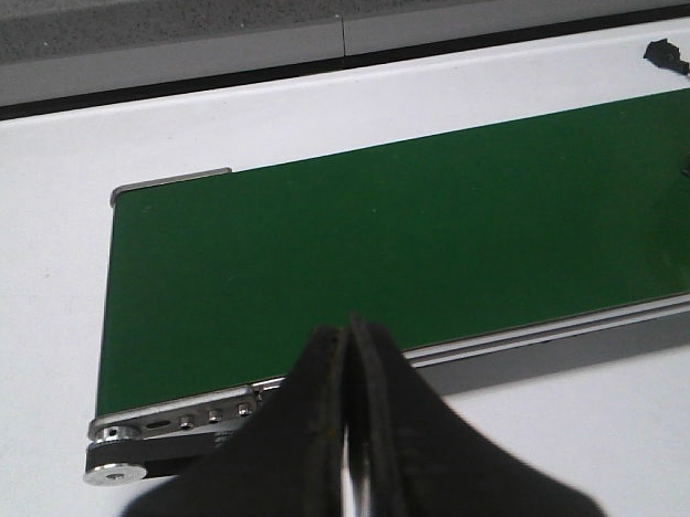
shallower of the point at (522, 362) and the point at (43, 125) - the point at (522, 362)
closest to lens, the point at (604, 375) or the point at (608, 99) - the point at (604, 375)
far object the point at (594, 489) vs the point at (138, 125) - the point at (138, 125)
the point at (557, 187) depth estimate - 13.2 in
